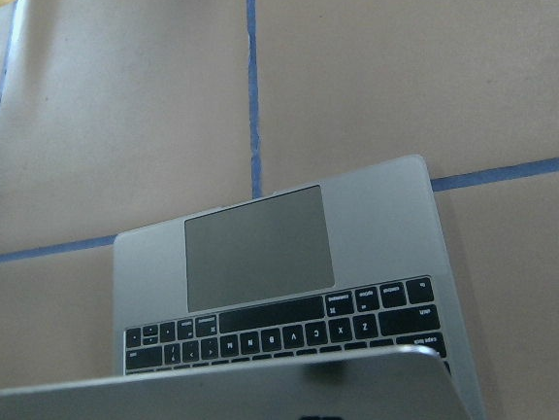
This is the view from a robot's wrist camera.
1. Is the spot at [314, 78] more than 27 cm from where the picture was taken?
[A] No
[B] Yes
[B]
2. camera distance: the spot at [0, 403] less than the spot at [519, 297]?
[A] No
[B] Yes
[B]
3. Give me the direct distance from the spot at [519, 297] to the spot at [0, 403].
[A] 81 cm
[B] 133 cm
[C] 49 cm
[D] 30 cm
[D]
4. Work out how far the spot at [366, 340] is from the camera's viewpoint.
[A] 21 cm
[B] 9 cm
[C] 32 cm
[D] 14 cm
[C]
5. At what distance from the camera does the spot at [450, 3] appear?
[A] 37 cm
[B] 19 cm
[A]
6. How far apart, point to point, are the spot at [450, 3] and the spot at [546, 359]?
[A] 28 cm
[B] 16 cm
[A]
